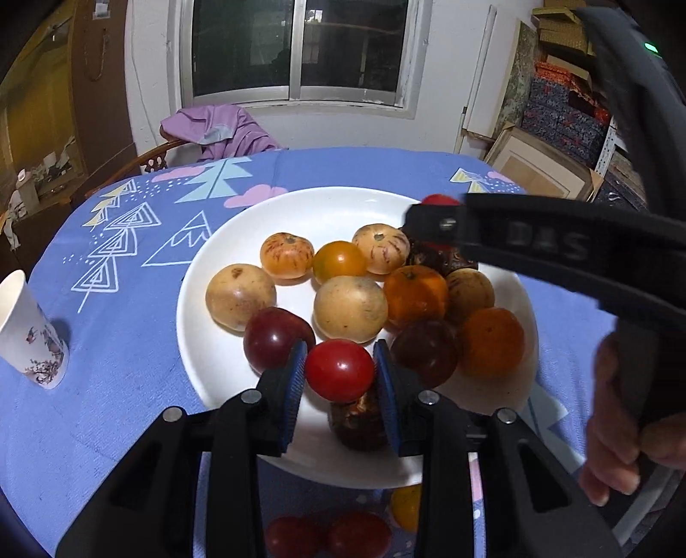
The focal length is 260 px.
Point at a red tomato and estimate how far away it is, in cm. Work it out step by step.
Pixel: (339, 368)
Edges: (316, 393), (362, 347)
Apparent size = sqrt((362 - 316)^2 + (393 - 347)^2) = 65 px
True size: about 2.7 cm
Distance from the camera = focal length * true size / apparent size = 260 * 2.7 / 65 = 10.8 cm
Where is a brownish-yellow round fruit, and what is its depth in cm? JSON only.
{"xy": [241, 289], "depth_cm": 14.3}
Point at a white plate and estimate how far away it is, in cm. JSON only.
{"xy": [322, 216], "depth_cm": 24.5}
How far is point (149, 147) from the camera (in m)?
0.892
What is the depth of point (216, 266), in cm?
17.9
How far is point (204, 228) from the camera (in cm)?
25.2
